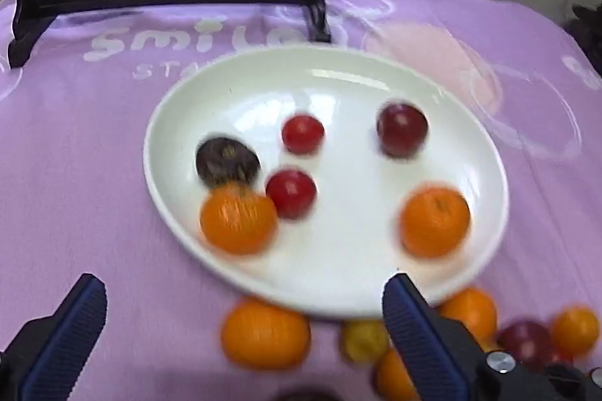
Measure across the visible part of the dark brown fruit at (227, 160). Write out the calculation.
True span ≈ 4.2 cm
Opposite edges: (195, 163), (258, 159)
Apparent span = sqrt((258 - 195)^2 + (163 - 159)^2) = 63 px
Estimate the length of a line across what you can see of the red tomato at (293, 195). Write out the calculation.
True span ≈ 3.0 cm
Opposite edges: (279, 170), (305, 214)
Apparent span = sqrt((305 - 279)^2 + (214 - 170)^2) = 51 px
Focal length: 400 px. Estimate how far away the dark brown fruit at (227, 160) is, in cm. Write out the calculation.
Distance from the camera = focal length * true span / apparent span = 400 * 4.2 / 63 = 26.7 cm
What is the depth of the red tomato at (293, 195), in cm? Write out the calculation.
Distance from the camera = focal length * true span / apparent span = 400 * 3.0 / 51 = 23.5 cm
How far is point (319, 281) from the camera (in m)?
0.223
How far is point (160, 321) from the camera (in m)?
0.212
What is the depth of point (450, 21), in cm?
44.1
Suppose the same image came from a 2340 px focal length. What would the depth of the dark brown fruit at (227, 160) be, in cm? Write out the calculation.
Distance from the camera = focal length * true span / apparent span = 2340 * 4.2 / 63 = 156.0 cm
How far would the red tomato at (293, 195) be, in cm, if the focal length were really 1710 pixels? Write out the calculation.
Distance from the camera = focal length * true span / apparent span = 1710 * 3.0 / 51 = 100.6 cm
